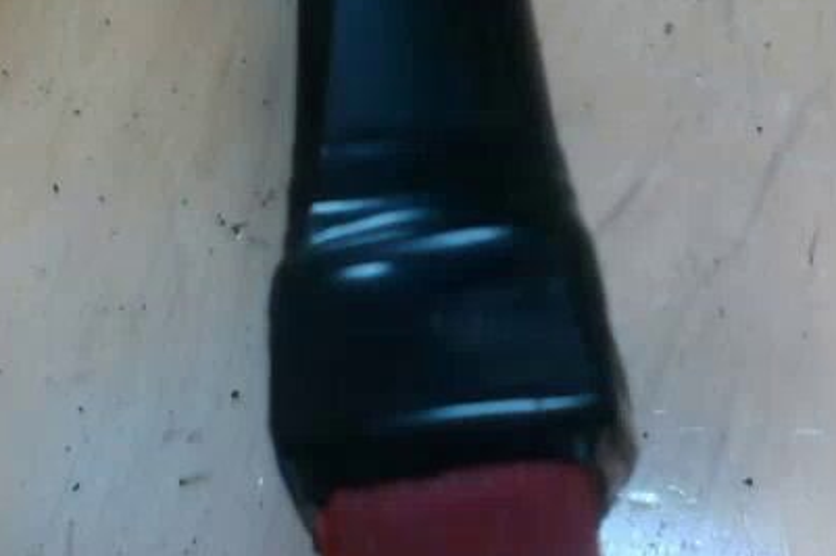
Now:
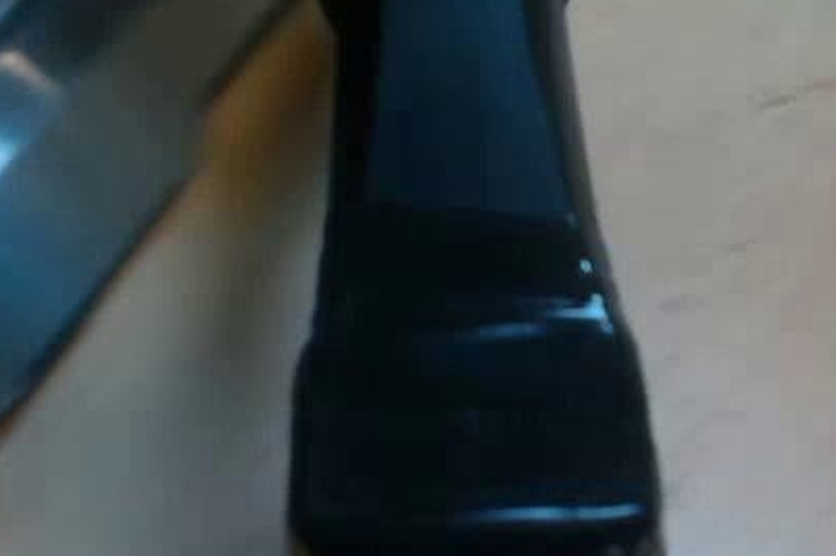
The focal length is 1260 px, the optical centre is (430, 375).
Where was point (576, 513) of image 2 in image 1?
moved
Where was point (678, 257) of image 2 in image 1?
[167, 439]
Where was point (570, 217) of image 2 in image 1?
moved
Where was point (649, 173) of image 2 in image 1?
[116, 363]
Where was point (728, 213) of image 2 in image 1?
[203, 374]
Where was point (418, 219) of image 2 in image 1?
moved
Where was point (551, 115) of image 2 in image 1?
moved
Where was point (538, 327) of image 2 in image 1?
moved
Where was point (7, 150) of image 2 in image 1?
out of view
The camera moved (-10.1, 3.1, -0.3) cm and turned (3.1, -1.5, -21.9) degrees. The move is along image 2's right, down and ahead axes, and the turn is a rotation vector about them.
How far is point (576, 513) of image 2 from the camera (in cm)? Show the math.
Match in image 1: it moved, so can't triangulate
Estimated depth ≈ 8.8 cm
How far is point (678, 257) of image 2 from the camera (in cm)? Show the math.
Match in image 1: (167, 439)
Lens distortion: small
Corrected for the turn = (167, 439) rotated by (-3.1, 1.5, 21.9) degrees = (182, 409)
Disparity in x = 182 − 678 = -496 px
Pixels from centre = 182 − 430 = -248 px
Depth = (focal length × move right − pixels from centre × move ahead) ÷ disparity = (1260 × (-10.1) − (-248) × (-0.3)) ÷ (-496) = (-12726 − 74.4) ÷ (-496) = -12800.4 ÷ (-496) = 25.8 cm
